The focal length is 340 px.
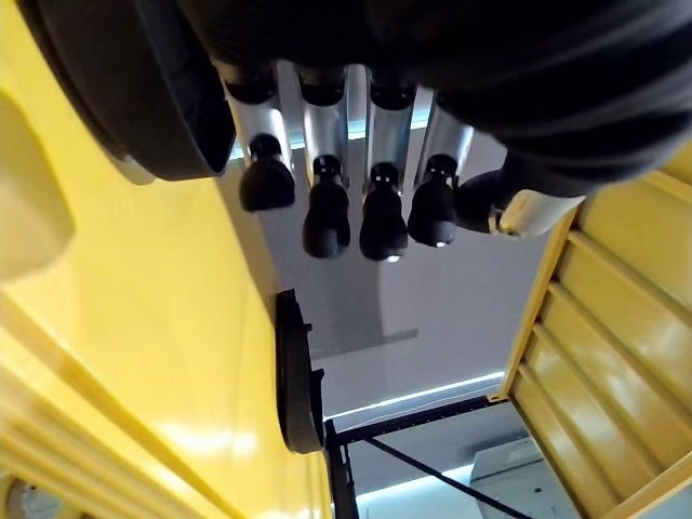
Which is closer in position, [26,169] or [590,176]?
[590,176]

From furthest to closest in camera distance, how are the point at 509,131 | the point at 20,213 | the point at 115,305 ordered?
1. the point at 115,305
2. the point at 20,213
3. the point at 509,131

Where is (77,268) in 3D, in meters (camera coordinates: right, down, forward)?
(-0.089, -0.003, 0.109)

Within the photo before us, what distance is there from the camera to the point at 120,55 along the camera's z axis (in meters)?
0.110

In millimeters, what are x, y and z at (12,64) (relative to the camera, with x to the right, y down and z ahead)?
(-94, -59, 91)

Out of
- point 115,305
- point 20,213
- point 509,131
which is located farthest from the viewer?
point 115,305

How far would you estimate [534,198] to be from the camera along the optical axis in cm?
8.5

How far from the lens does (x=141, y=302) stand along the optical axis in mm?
142

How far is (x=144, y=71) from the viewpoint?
0.115 meters

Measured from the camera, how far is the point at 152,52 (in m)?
0.113

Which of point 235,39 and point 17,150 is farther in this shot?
point 17,150

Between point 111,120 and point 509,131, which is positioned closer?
point 509,131

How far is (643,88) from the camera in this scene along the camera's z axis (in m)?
0.046

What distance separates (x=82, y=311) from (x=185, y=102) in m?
0.100

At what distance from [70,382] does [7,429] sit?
0.053 ft

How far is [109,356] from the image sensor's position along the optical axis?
0.112m

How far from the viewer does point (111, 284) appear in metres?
0.124

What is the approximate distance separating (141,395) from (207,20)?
11.9 cm

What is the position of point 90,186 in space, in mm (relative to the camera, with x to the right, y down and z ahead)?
(-93, -33, 119)

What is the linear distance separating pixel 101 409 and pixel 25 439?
19mm

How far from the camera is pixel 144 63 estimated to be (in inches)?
4.45
